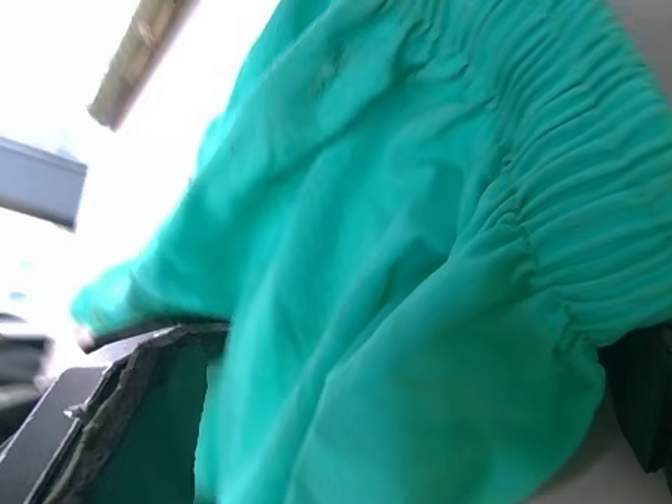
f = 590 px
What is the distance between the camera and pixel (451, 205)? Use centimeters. 10.2 centimeters
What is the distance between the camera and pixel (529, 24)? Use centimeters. 8.9 centimeters
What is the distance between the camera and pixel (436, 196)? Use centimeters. 10.4 centimeters
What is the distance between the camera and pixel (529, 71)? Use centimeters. 9.0 centimeters
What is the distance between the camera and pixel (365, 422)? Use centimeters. 9.1 centimeters
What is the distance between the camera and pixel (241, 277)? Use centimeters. 15.9 centimeters
